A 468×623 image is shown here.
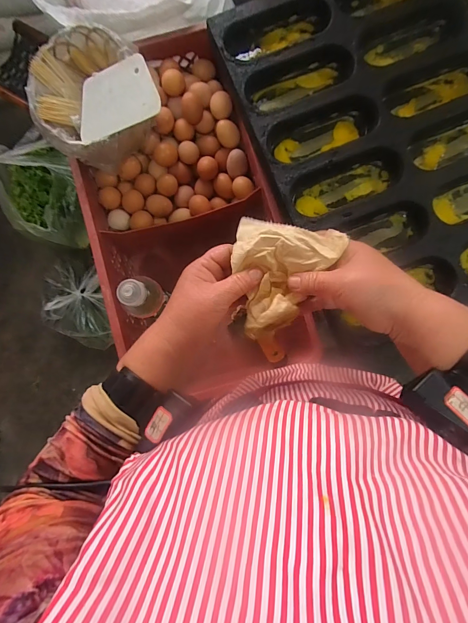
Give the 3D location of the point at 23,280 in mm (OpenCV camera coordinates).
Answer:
(-855, -127, 1289)

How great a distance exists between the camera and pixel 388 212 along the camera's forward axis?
0.504m

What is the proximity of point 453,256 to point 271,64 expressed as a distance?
42.3 centimetres

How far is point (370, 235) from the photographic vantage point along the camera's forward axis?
52.1cm

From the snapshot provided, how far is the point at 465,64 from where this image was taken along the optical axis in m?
0.531

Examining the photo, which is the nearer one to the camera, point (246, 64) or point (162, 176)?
point (246, 64)

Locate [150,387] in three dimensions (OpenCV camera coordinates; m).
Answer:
(-0.080, 0.072, 0.303)

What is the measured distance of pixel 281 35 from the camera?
557 millimetres

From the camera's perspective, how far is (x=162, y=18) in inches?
22.80

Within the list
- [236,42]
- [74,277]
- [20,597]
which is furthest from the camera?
[74,277]

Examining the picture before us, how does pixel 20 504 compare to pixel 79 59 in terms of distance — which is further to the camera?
pixel 79 59

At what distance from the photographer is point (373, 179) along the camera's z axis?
1.729 feet

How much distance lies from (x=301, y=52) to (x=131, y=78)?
279 millimetres

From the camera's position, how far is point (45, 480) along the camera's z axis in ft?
0.893

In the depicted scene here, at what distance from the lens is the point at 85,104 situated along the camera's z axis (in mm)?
512

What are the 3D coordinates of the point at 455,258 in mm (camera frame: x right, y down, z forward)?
(333, -79, 478)

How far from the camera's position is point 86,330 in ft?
3.707

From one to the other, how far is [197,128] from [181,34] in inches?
6.60

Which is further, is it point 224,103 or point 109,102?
point 224,103

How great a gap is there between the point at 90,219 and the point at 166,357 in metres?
0.371

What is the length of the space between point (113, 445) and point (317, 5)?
2.375 feet

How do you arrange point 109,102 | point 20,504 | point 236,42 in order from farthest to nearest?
1. point 236,42
2. point 109,102
3. point 20,504

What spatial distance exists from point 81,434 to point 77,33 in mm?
588
